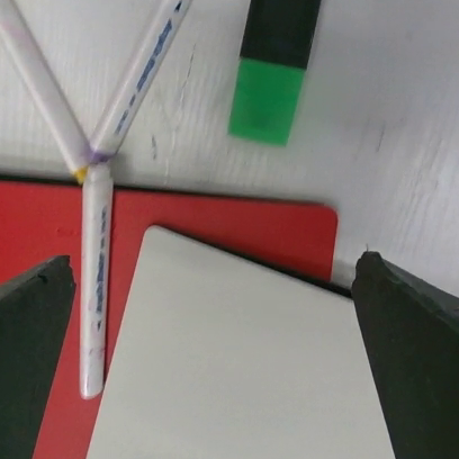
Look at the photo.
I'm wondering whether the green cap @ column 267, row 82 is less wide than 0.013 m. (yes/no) no
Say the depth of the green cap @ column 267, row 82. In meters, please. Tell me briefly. Roughly 0.193 m from the viewpoint.
